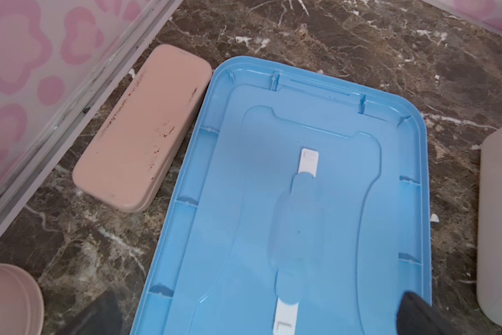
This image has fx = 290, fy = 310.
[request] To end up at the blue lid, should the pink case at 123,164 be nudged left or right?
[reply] right
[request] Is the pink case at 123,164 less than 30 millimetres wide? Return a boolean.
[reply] false
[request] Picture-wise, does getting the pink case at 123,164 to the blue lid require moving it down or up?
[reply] down
